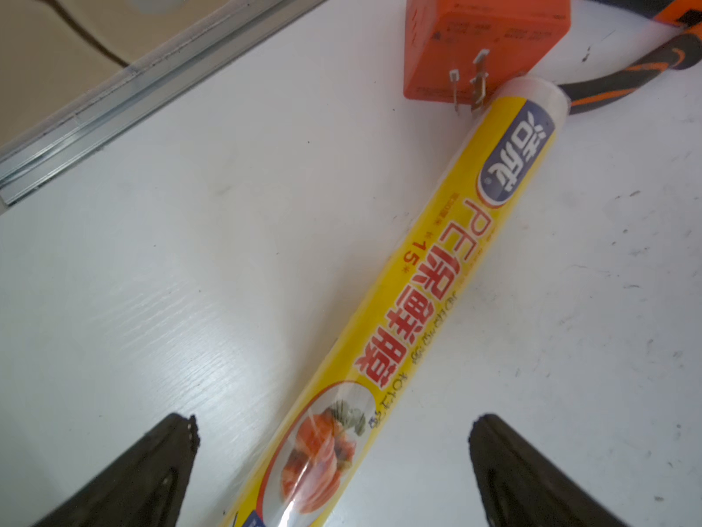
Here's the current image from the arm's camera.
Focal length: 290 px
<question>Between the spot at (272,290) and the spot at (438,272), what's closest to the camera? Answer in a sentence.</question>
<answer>The closer one is the spot at (438,272).</answer>
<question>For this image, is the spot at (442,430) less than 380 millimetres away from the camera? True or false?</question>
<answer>True</answer>
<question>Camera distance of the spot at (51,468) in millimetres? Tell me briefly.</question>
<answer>Somewhere near 148 millimetres.</answer>
